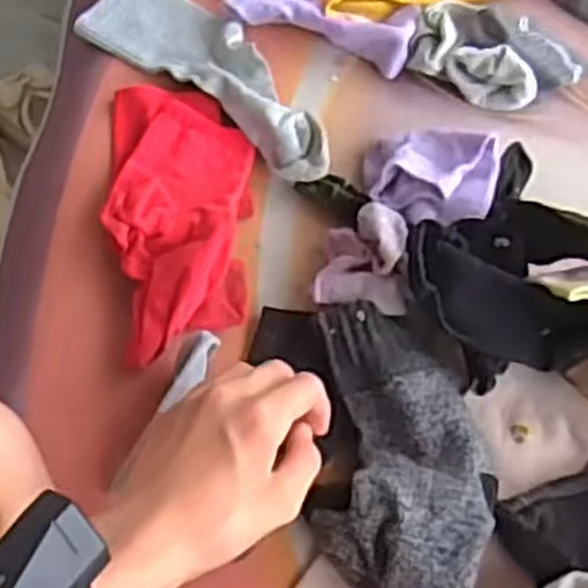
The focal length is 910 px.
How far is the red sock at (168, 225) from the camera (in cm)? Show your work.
Endpoints: (158, 86), (143, 367)
True size ≈ 18.2 cm
Size in the image = sqrt((158 - 143)^2 + (367 - 86)^2) = 281 px
Depth = focal length * true size / size in the image = 910 * 18.2 / 281 = 58.9 cm
